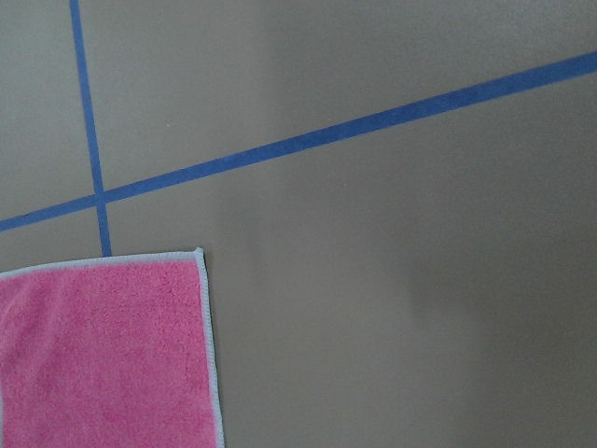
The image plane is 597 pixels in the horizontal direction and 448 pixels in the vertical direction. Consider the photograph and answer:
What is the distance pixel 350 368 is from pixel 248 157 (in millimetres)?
153

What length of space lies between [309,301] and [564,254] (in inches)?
5.76

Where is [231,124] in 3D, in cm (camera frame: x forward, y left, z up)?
(30.2, 4.7, 6.9)

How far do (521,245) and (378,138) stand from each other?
0.10 meters

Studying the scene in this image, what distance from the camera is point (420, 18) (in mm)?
251

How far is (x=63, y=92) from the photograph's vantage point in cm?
37.1

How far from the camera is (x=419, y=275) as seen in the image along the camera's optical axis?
25.0cm

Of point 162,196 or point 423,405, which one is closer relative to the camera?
point 423,405

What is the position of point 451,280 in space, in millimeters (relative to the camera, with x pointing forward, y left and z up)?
(243, -86, -33)

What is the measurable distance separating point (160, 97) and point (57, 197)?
0.444ft

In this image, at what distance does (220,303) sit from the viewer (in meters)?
0.30

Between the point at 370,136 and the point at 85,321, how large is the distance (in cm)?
27.5

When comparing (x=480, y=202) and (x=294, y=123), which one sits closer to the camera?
(x=480, y=202)

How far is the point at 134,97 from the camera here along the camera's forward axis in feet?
1.11

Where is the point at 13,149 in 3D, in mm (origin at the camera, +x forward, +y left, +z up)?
(397, 264, 67)

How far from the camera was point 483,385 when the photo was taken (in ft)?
0.78

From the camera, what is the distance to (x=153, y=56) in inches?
13.02

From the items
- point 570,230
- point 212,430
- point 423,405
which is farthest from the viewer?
point 212,430

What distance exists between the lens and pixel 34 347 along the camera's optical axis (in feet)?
1.25

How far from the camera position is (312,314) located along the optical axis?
0.909ft

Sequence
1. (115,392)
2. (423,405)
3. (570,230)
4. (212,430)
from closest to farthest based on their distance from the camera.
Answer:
(570,230) < (423,405) < (212,430) < (115,392)

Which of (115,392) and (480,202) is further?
(115,392)

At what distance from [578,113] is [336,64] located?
0.450 feet
